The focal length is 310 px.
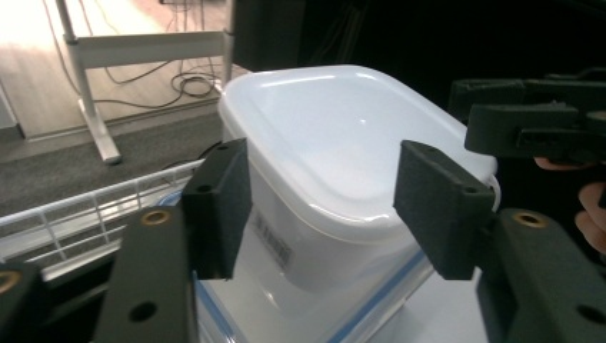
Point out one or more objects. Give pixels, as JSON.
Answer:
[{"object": "container", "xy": [343, 143]}]

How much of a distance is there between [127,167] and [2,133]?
505mm

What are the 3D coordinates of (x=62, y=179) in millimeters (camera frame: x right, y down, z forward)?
(-972, 31, 1241)

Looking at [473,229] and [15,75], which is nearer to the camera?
[473,229]

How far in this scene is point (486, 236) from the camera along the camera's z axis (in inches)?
2.87

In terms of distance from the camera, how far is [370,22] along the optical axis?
1387 mm

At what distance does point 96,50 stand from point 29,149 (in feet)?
1.665

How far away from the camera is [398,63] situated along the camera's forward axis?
4.403ft

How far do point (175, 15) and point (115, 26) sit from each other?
1.765 ft

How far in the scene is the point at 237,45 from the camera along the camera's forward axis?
1960 millimetres

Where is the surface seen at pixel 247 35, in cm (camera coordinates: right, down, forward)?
(-33.3, -82.7, 187.0)

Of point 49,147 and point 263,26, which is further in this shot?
point 263,26

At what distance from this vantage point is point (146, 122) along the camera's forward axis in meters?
1.616

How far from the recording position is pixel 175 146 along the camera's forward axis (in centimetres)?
154.2

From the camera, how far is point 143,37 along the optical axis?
145.7 cm

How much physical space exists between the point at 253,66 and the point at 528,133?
197.9 centimetres

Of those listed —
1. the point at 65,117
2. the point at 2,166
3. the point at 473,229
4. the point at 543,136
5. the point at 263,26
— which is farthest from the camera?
the point at 263,26

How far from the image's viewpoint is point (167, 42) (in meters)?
1.557
